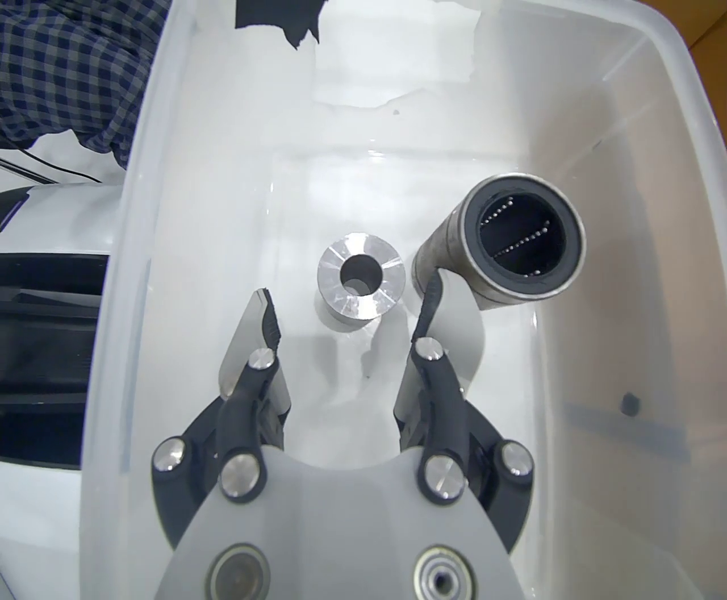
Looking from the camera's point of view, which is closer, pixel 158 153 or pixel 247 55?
pixel 158 153

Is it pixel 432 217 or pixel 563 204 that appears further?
pixel 432 217

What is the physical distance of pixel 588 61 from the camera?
108 mm

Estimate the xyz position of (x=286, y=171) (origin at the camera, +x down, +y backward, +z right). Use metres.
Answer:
(-0.076, -0.175, -0.044)

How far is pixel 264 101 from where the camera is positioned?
0.467ft

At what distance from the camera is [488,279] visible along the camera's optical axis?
0.09 meters

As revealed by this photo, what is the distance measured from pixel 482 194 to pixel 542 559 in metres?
0.20

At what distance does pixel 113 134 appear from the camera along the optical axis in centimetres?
33.4

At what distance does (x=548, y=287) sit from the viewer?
0.10 m

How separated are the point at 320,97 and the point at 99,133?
39.1cm

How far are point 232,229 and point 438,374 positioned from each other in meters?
0.13

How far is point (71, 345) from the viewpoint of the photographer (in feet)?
1.43

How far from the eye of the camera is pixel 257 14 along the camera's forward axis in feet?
0.33

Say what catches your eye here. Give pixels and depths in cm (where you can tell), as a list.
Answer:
- bearing (511, 250): 12.4 cm
- bin (131, 227)
- metal ring (360, 279)

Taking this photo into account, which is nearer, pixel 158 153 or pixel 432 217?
pixel 158 153

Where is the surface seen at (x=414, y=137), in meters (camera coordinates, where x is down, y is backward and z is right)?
(-0.092, -0.164, 0.037)

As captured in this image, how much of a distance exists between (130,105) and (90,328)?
0.37 metres

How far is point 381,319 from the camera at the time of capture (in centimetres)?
16.1
